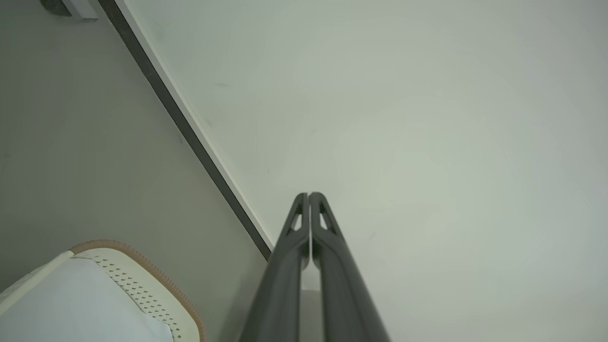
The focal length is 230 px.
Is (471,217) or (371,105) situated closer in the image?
(371,105)

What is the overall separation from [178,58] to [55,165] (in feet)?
1.213

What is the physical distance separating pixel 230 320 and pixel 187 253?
0.256 meters

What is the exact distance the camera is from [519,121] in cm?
55.7

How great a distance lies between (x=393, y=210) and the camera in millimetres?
746

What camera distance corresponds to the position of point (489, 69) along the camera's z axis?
510 millimetres

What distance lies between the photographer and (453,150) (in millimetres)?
619

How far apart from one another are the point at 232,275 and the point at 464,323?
3.451 feet

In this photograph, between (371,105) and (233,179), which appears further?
(233,179)

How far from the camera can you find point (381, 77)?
55.1 cm

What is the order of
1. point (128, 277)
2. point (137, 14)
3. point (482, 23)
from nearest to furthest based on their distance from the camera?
point (128, 277) → point (482, 23) → point (137, 14)

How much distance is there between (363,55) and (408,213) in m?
0.495

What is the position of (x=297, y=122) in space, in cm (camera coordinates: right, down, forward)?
(-2.0, -16.1, 63.5)

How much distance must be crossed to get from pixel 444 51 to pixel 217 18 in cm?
52.7

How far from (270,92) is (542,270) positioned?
1124 mm

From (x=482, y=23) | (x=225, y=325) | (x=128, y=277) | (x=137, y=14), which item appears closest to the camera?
(x=128, y=277)

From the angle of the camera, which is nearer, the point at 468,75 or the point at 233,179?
the point at 468,75

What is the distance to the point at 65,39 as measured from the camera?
442mm

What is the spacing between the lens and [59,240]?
1.210ft

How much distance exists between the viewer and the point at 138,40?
558mm

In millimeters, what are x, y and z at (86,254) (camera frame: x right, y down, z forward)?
(-311, 105, 313)

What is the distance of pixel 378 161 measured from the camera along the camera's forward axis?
26.13 inches

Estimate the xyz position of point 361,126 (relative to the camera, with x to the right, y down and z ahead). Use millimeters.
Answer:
(152, -147, 619)
